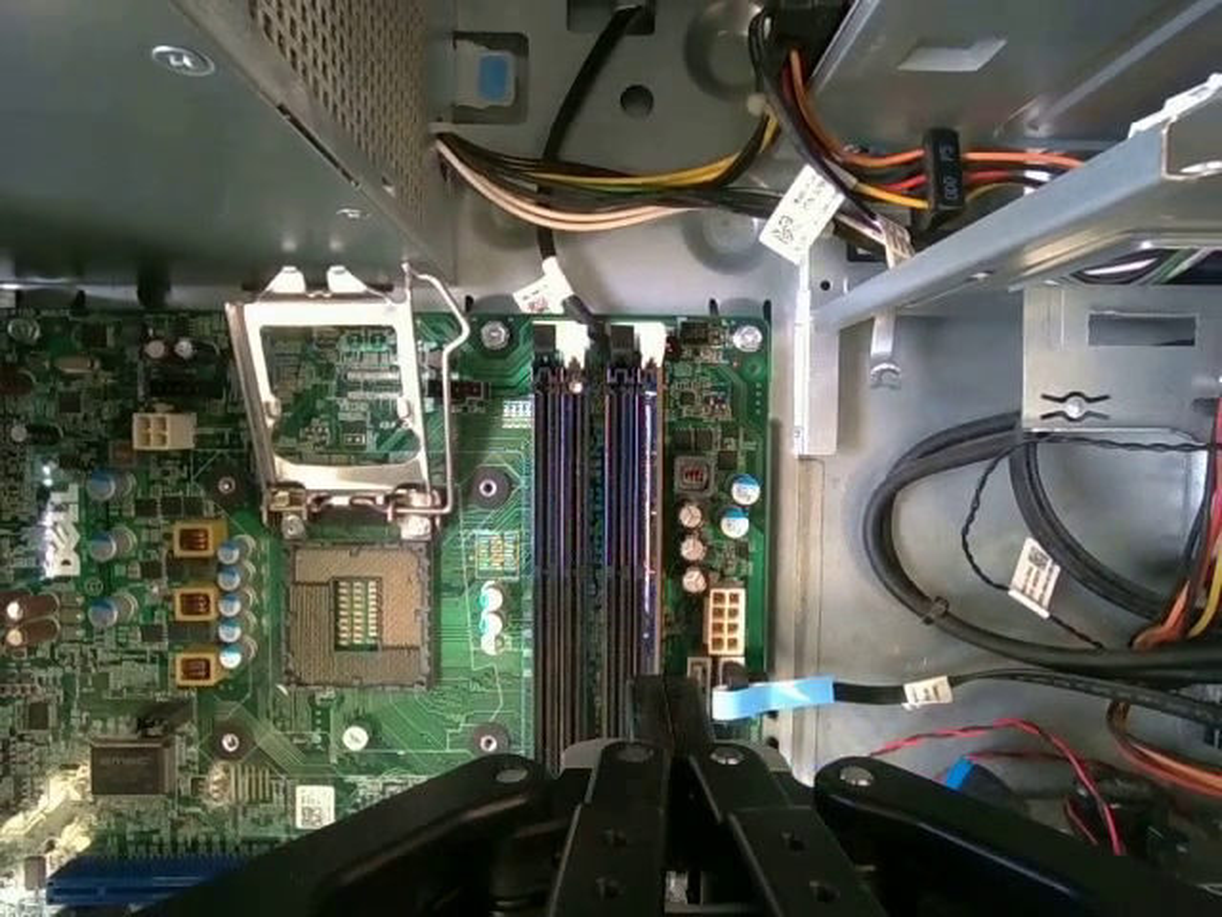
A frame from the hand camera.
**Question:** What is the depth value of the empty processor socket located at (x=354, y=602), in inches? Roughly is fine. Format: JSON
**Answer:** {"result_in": 9}

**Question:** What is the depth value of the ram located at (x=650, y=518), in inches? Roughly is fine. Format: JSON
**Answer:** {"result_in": 8}

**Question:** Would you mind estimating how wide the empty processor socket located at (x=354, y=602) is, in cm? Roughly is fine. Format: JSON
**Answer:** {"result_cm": 4}

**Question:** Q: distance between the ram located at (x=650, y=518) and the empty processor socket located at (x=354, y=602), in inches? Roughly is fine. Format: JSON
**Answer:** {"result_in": 4}

